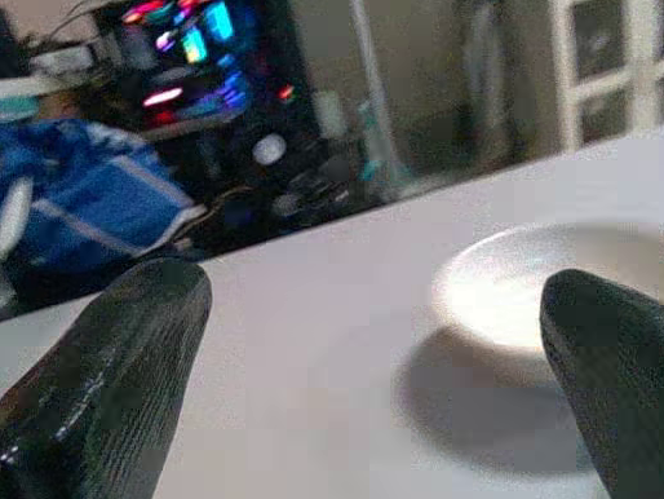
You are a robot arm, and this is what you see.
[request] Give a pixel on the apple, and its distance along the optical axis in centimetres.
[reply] I can't spot any apple.
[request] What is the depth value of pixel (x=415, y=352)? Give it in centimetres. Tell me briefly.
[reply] Close to 37.6 cm.
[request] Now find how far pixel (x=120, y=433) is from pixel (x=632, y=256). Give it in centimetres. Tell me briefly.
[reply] They're about 34.4 cm apart.
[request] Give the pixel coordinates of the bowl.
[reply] (x=503, y=292)
